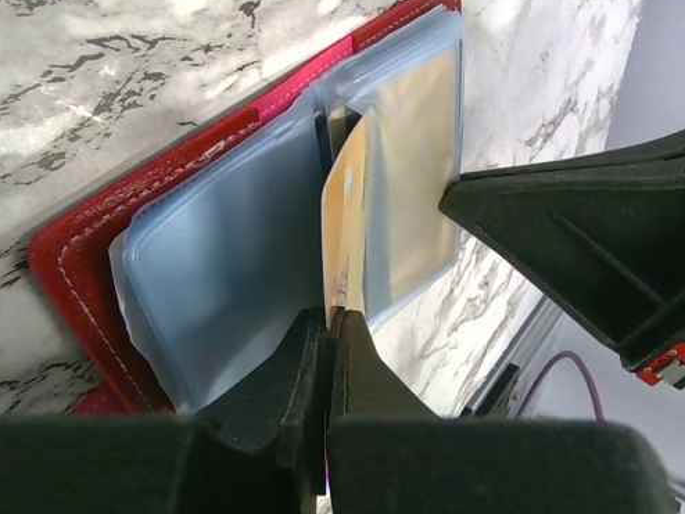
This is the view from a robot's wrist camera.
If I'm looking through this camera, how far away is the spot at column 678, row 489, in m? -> The spot at column 678, row 489 sits about 0.701 m away.
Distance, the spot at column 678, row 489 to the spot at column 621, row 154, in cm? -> Just about 71.3 cm.
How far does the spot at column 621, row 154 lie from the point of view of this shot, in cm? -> 18.5 cm from the camera.
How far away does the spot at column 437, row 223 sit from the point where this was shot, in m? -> Somewhere near 0.205 m.
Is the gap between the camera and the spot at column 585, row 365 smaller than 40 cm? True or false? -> false
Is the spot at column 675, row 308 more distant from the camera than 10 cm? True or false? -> true
